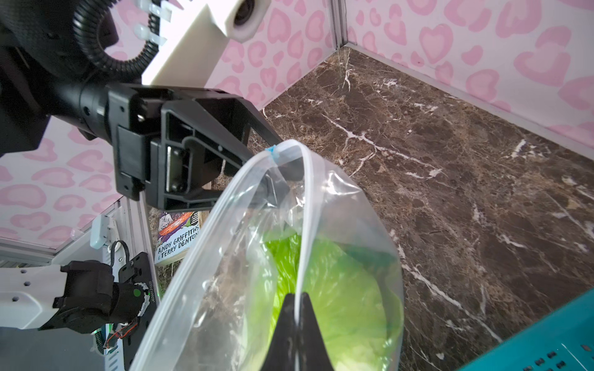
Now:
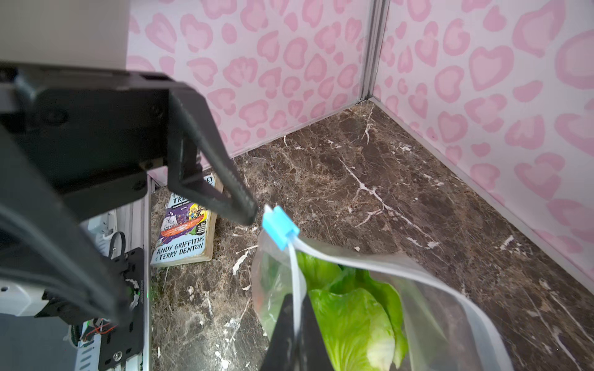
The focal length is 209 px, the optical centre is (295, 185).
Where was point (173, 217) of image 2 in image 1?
[167, 215]
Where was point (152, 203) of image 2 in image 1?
[147, 209]
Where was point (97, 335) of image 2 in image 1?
[119, 339]
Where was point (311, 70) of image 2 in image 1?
[274, 29]
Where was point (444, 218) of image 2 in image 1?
[443, 142]
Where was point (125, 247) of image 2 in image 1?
[129, 255]
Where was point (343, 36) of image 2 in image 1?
out of view
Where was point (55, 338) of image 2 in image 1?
[83, 350]
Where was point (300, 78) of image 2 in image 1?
[264, 42]
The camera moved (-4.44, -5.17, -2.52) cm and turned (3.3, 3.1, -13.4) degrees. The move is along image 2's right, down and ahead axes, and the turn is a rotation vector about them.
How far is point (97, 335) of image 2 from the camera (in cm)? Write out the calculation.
Match in image 1: (119, 339)
Lens distortion: small, but non-square pixels can throw off triangulation
Estimated depth ≈ 38.3 cm
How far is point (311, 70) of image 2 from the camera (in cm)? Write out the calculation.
Match in image 1: (274, 29)
Lens distortion: small, but non-square pixels can throw off triangulation
Estimated depth ≈ 59.5 cm
